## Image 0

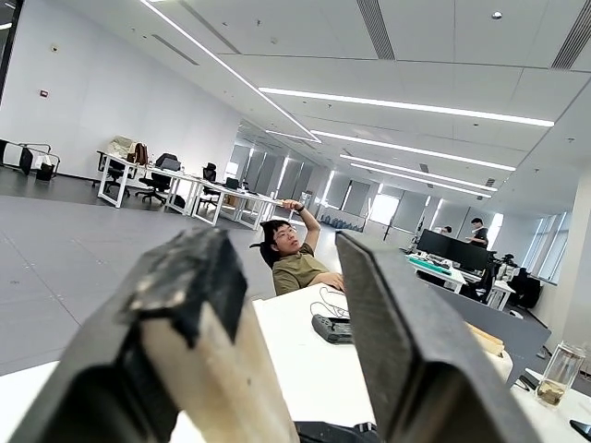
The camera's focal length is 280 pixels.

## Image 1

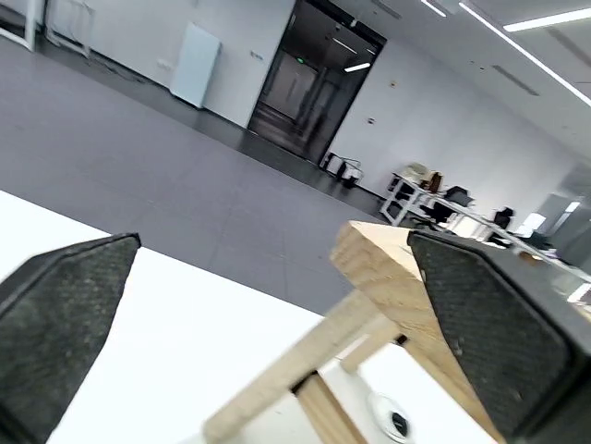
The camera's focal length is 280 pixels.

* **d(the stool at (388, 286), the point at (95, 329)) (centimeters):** 12.3
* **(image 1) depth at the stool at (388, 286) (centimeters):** 14.4
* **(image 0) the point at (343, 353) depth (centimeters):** 71.8
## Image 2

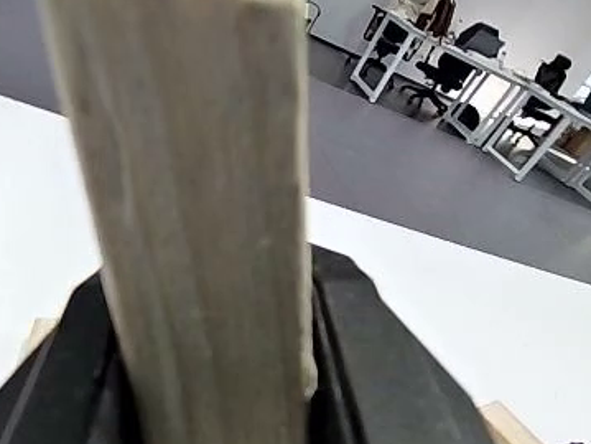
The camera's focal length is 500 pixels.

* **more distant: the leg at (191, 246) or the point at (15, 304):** point at (15, 304)
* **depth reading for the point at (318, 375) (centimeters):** 6.3
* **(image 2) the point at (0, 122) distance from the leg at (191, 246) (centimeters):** 39.0
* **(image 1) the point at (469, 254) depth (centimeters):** 6.7
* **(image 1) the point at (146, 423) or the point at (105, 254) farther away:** point at (146, 423)
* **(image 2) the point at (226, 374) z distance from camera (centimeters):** 6.1
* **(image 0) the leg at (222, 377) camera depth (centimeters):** 6.6
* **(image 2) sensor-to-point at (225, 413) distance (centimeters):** 6.3
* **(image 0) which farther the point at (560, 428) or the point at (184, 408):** point at (560, 428)
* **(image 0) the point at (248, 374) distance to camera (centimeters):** 7.6
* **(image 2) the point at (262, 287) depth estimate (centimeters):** 5.8
